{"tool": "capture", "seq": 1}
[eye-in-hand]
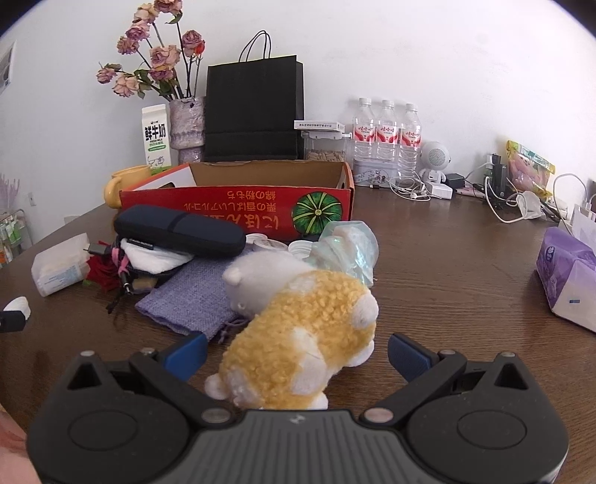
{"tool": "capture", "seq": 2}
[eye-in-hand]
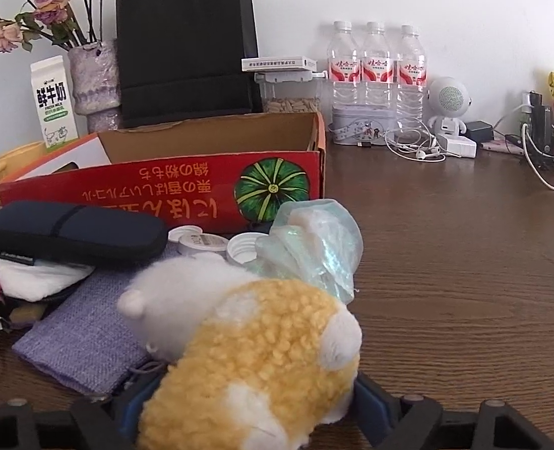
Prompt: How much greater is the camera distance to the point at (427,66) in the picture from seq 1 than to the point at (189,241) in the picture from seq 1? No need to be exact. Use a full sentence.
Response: The depth gap between the point at (189,241) in the picture from seq 1 and the farther point at (427,66) in the picture from seq 1 is 30 centimeters.

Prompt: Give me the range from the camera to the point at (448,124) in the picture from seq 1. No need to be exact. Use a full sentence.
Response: The point at (448,124) in the picture from seq 1 is at a depth of 62 centimeters.

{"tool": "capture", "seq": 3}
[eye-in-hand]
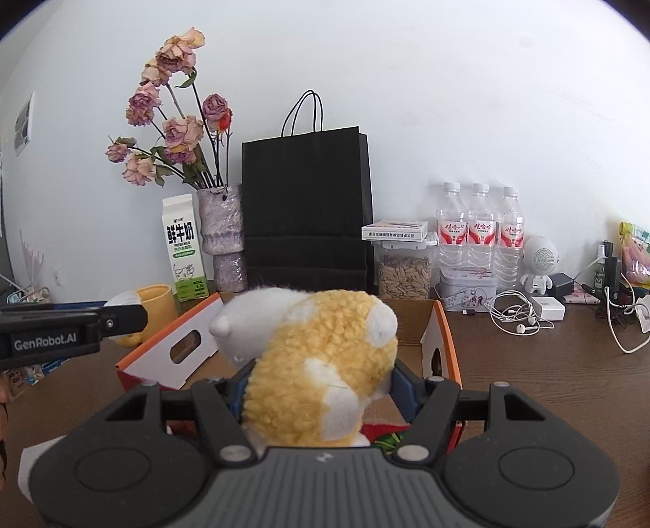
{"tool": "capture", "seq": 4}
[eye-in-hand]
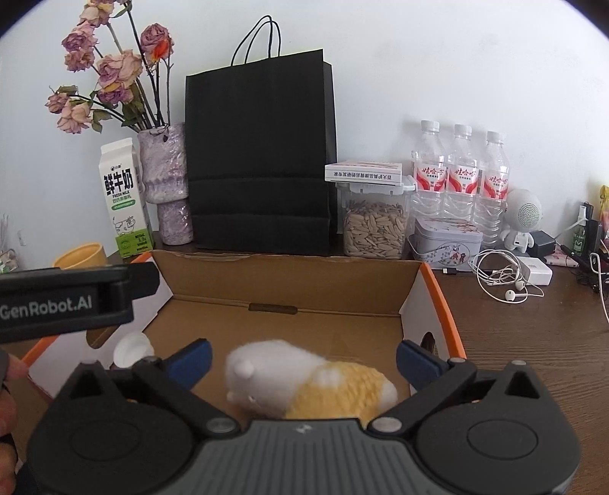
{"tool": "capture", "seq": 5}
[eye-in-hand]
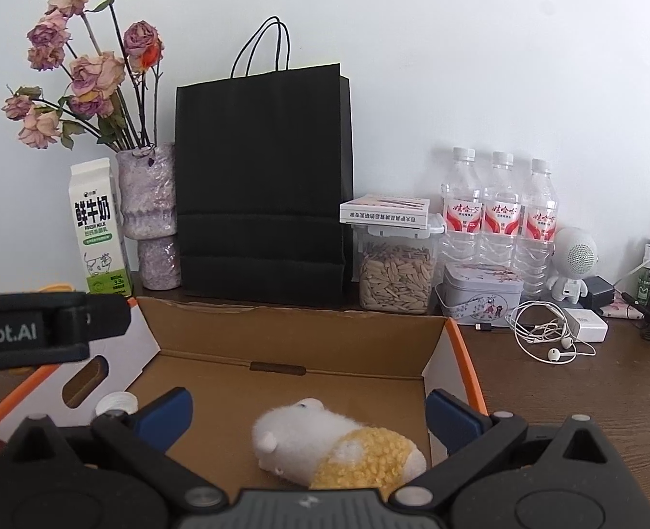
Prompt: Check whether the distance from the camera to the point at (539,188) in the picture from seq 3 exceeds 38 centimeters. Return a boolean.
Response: true

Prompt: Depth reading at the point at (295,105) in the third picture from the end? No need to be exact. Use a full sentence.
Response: The point at (295,105) in the third picture from the end is at a depth of 53 centimeters.

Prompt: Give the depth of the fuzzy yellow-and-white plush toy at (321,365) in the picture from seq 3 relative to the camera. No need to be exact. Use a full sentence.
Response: From the lens, the fuzzy yellow-and-white plush toy at (321,365) in the picture from seq 3 is about 11 centimeters away.

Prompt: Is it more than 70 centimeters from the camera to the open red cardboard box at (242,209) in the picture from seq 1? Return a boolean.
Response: false

